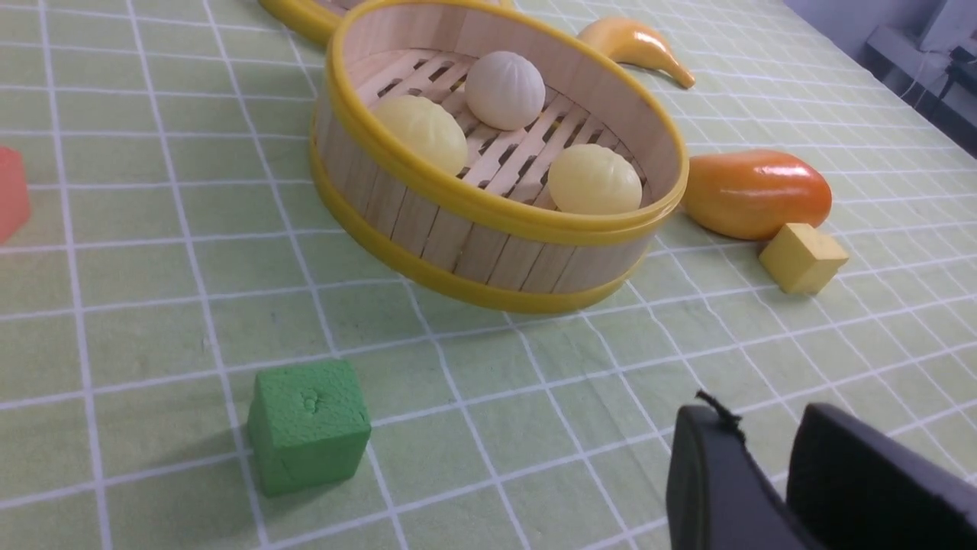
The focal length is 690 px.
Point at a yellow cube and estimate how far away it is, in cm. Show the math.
Pixel: (802, 258)
Endpoints: (775, 236), (828, 282)
Span in the image = √((828 − 775)² + (282 − 236)²) = 70 px
Real span ≈ 4.7 cm
Distance from the camera = focal length × real span / span in the image = 690 × 4.7 / 70 = 46.3 cm
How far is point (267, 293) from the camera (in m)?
0.320
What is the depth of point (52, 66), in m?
0.374
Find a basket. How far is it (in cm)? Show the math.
Pixel: (469, 230)
Endpoints: (324, 83), (653, 231)
Span in the image = √((653 − 324)² + (231 − 83)²) = 361 px
Real span ≈ 18.7 cm
Distance from the camera = focal length × real span / span in the image = 690 × 18.7 / 361 = 35.7 cm
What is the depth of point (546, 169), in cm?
42.3
